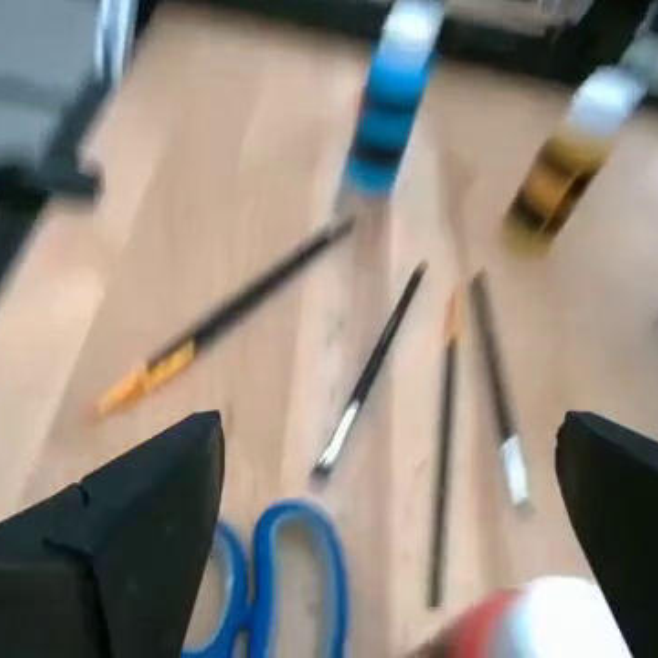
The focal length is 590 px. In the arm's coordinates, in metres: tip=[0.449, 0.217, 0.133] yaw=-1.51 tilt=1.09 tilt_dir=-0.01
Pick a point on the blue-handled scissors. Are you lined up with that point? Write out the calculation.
Blue-handled scissors: at (273, 576)
Spot straight below the gripper: (314, 631)
Offset right in the image ~ -0.016 m
Offset up in the image ~ 0.016 m
Image right, in the arm's axes = (cos(yaw), sin(yaw)) = (cos(-1.51), sin(-1.51)) = (0.061, -0.998)
Image up, in the arm's axes = (-sin(yaw), cos(yaw)) = (0.998, 0.061)
Move = offset right * image right + offset up * image up = -0.016 * (0.061, -0.998) + 0.016 * (0.998, 0.061) = (0.015, 0.017) m
New position = tip + move = (0.449, 0.217) + (0.015, 0.017) = (0.464, 0.234) m
Length of the move = sqrt(0.015**2 + 0.017**2) = 0.023 m
Lined up (within 0.02 m)? 0.023 >= 0.02, so no
